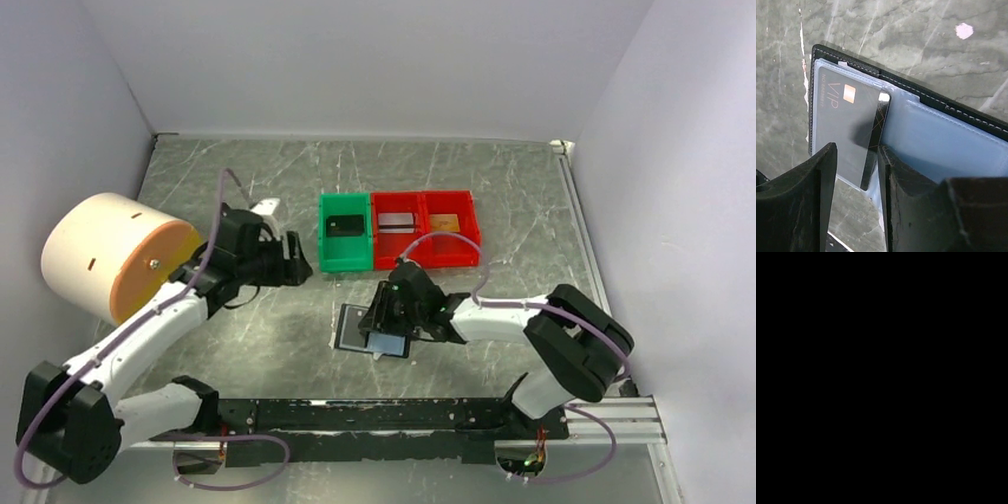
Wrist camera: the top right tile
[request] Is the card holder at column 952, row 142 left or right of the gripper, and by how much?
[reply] right: 48 mm
